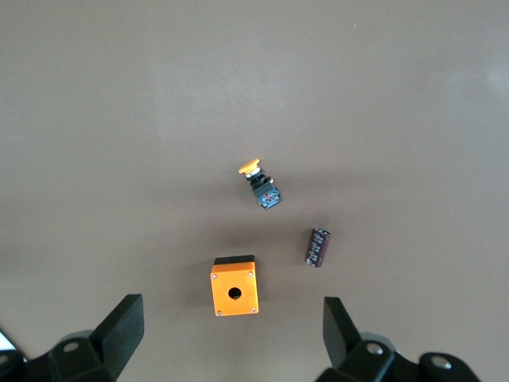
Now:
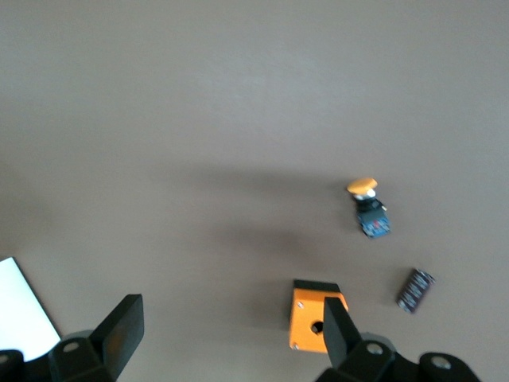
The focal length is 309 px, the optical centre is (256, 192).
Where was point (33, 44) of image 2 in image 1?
out of view
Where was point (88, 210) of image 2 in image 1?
[22, 233]
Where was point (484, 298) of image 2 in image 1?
[378, 242]
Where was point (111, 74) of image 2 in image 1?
[16, 110]
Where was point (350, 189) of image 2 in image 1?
[240, 170]
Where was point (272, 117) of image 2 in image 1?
[163, 122]
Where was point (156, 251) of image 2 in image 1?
[90, 257]
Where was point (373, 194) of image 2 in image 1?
[258, 171]
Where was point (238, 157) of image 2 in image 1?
[142, 162]
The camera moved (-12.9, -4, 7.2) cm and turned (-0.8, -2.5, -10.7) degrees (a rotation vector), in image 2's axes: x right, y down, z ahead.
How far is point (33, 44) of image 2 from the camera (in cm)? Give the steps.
Same point in image 1: out of view, so can't triangulate
Estimated depth ≈ 43.4 cm
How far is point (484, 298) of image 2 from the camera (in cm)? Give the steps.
Same point in image 1: (378, 242)
Lens distortion: small
With the camera's turn undone = (378, 242) rotated by (0.8, 2.5, 10.7) degrees = (382, 262)
Disparity in x = 382 - 484 = -102 px
Pixels from centre = 382 - 256 = 126 px
Depth = (focal length · move right - pixels from centre · move ahead) / disparity = (309 · (-12.9) - 126 · 7.2) / (-102) = (-3986.1 - 907.2) / (-102) = -4893.3 / (-102) = 48.0 cm
